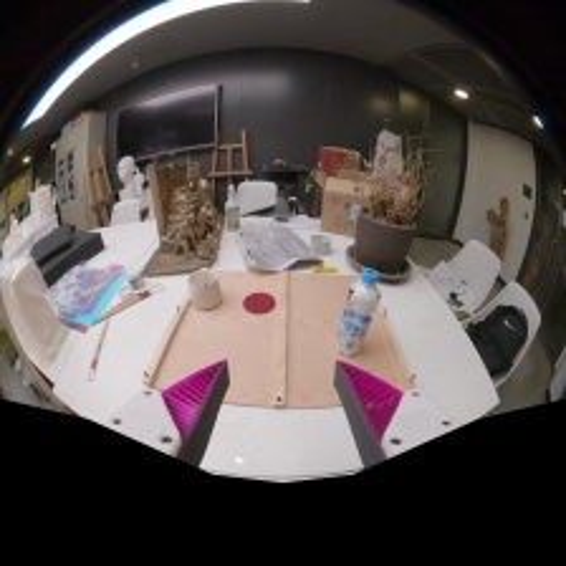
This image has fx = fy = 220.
Query: Is the small cup at pixel 205,289 nearer than 10 inches to the camera or not?
Result: no
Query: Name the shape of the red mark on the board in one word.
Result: circle
Query: checking depth order, the spot at 286,203 or the white table at pixel 443,342 nearer the camera?
Result: The white table at pixel 443,342 is nearer the lens.
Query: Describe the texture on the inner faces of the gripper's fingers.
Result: fine parallel ridges
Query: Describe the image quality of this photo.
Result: The photo is low-resolution and slightly soft, with strong fisheye distortion.
Query: need distance the white table at pixel 443,342 to the tan board at pixel 279,337
Result: Close to 18.2 inches.
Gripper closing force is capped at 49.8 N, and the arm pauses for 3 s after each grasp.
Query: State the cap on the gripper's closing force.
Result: 49.8 N
